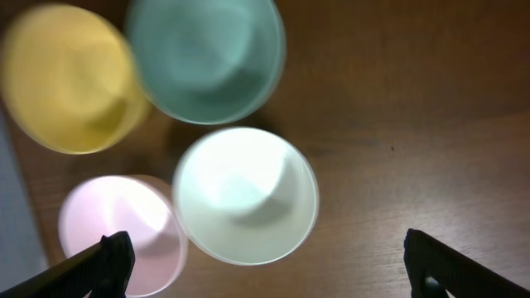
Would the pink bowl at (114, 204) be right of centre in a horizontally flipped copy of this image?
yes
Is the pixel column number of the pink bowl at (114, 204) lower than that of the image's centre column?
yes
